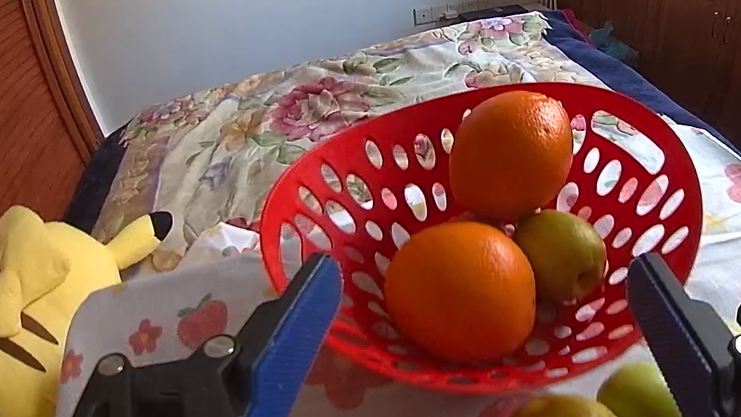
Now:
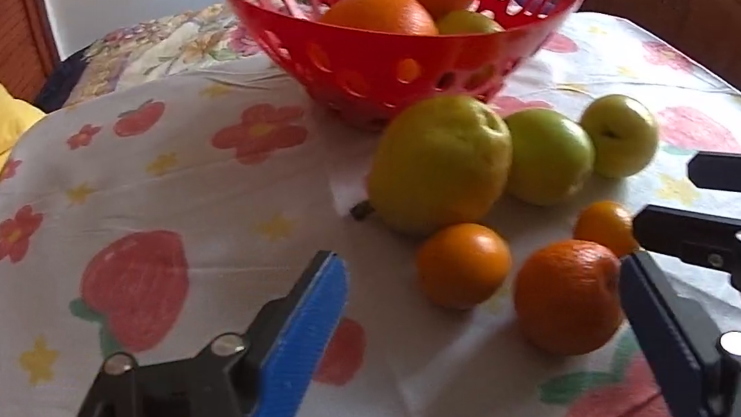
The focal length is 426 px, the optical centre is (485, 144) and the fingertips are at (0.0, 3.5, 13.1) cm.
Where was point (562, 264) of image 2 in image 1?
out of view
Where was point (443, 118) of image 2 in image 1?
out of view
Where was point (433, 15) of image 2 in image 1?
[519, 237]
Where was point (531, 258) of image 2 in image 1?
out of view
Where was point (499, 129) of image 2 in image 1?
out of view
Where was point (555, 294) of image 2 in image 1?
out of view
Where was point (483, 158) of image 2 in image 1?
out of view
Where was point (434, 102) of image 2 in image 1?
out of view
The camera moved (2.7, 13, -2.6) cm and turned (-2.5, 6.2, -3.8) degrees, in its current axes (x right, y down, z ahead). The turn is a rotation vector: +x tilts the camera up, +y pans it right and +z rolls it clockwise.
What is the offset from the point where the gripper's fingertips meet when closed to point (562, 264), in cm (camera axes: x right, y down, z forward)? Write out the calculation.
Match in image 1: out of view, so can't triangulate
Estimated depth ≈ 14.7 cm
Right of the camera ≈ 2.8 cm
Down from the camera ≈ 4.3 cm
From the fingertips = (right, down, depth) − fingertips = (2.8, 4.3, 14.7) − (0.0, 3.5, 13.1) = (2.8, 0.8, 1.6) cm
Would closing now pinch that exact spot? maybe
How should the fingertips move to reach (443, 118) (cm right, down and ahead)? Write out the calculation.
Match in image 1: out of view, so can't triangulate
Estimated depth ≈ 17.1 cm
Right of the camera = (x − centre x) × depth / focal length = (443 − 485) × 17.1 / 426 = -1.7 cm
Down from the camera = (y − centre y) × depth / focal length = (118 − 144) × 17.1 / 426 = -1.0 cm
From the fingertips = (right, down, depth) − fingertips = (-1.7, -1.0, 17.1) − (0.0, 3.5, 13.1) = (-1.7, -4.5, 4.0) cm
Would closing now pinch that exact spot? no
